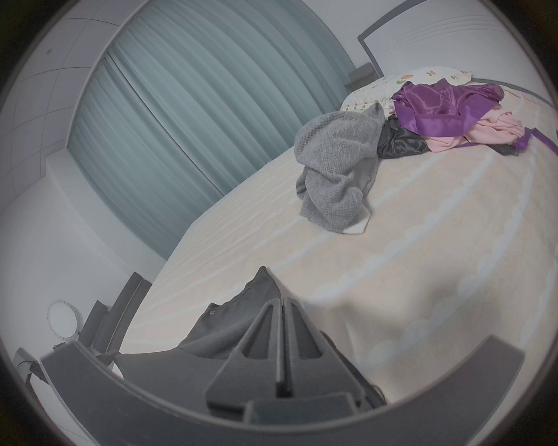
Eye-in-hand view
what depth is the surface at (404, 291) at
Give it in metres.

Roughly 0.100 m from the viewpoint.

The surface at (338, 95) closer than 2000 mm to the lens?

Yes

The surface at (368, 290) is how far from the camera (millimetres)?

Roughly 123 mm from the viewpoint.

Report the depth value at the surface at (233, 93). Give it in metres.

About 0.984 m.

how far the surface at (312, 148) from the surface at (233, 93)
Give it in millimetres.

Estimated: 1291 mm.

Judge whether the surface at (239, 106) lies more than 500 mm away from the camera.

Yes

